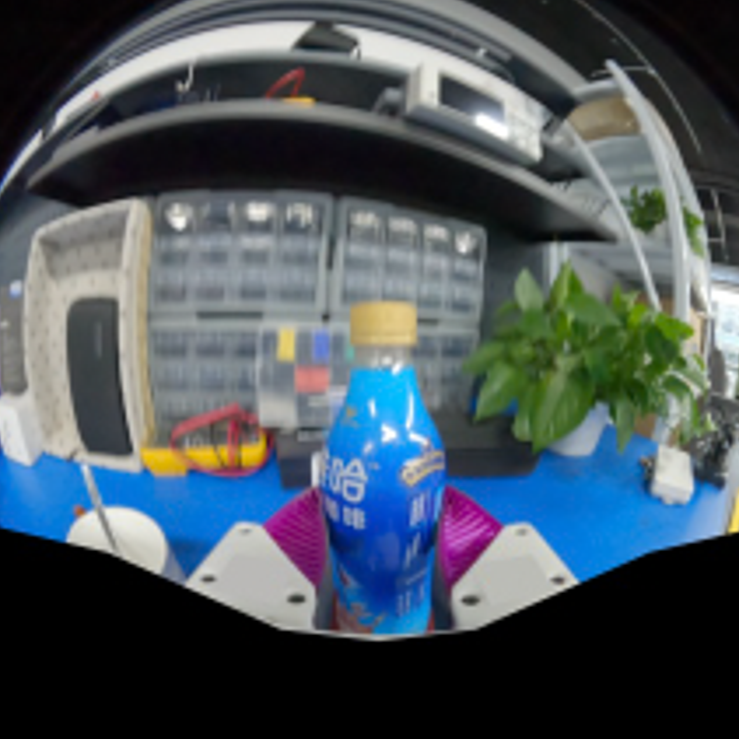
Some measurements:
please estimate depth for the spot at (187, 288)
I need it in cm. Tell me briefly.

It's about 36.7 centimeters away.

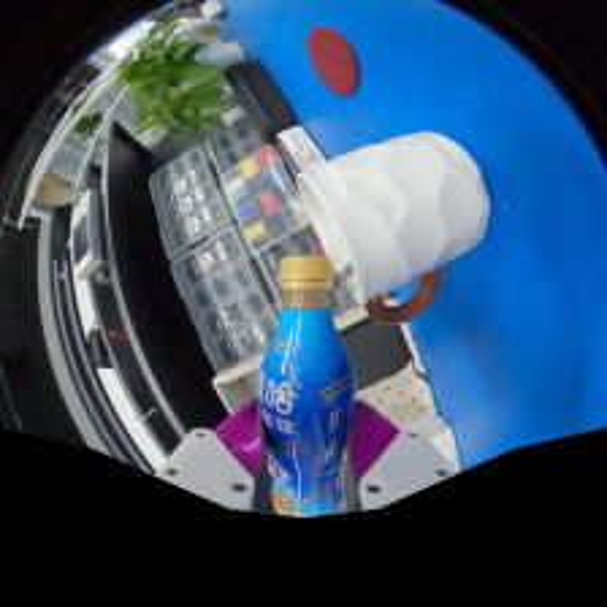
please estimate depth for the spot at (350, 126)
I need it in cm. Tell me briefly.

It's about 19.4 centimeters away.

